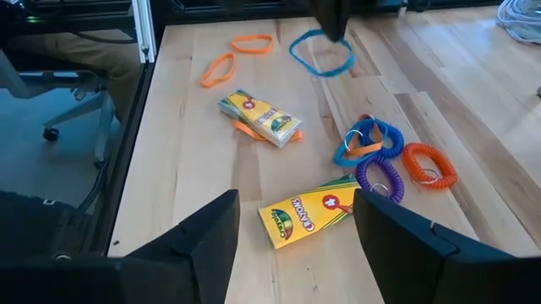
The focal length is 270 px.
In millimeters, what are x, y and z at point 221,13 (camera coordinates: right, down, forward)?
(-96, -236, 466)

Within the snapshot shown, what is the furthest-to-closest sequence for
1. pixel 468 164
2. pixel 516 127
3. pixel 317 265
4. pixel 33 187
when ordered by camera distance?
pixel 33 187, pixel 516 127, pixel 468 164, pixel 317 265

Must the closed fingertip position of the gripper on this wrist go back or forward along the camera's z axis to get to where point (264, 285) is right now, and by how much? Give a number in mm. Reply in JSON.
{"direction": "forward", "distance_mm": 102}

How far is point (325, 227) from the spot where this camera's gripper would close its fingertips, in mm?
135

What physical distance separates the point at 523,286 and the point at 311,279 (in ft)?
0.62

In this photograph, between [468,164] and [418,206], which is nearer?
[418,206]

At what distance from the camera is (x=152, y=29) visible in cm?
40.1

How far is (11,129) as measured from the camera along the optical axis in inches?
56.13

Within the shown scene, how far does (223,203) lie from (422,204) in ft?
0.75

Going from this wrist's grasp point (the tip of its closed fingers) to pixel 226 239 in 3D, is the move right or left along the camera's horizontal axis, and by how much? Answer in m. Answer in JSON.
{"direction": "left", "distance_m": 0.026}

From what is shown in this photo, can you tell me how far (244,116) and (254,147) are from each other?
37 millimetres

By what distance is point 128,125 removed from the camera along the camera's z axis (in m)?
0.32

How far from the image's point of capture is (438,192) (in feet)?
0.86

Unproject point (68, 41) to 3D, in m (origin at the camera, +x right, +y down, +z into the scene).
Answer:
(-0.681, -0.357, 0.879)

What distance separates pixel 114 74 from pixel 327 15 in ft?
3.17

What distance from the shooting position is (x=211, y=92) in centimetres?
35.6

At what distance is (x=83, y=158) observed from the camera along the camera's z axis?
1302mm

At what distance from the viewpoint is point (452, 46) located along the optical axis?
42.6 centimetres

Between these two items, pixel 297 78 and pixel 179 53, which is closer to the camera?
pixel 297 78

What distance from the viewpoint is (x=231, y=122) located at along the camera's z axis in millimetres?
322

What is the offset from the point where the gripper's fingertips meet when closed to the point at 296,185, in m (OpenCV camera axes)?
(0.009, 0.015, 0.160)

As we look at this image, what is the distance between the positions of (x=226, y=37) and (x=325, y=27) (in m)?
0.24

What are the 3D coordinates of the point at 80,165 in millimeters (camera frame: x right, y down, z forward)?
(-928, 65, 1278)

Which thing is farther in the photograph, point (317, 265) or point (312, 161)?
point (312, 161)

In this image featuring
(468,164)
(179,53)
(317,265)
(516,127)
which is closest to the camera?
(317,265)

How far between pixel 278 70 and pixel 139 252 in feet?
1.17

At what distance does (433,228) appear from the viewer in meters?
0.07
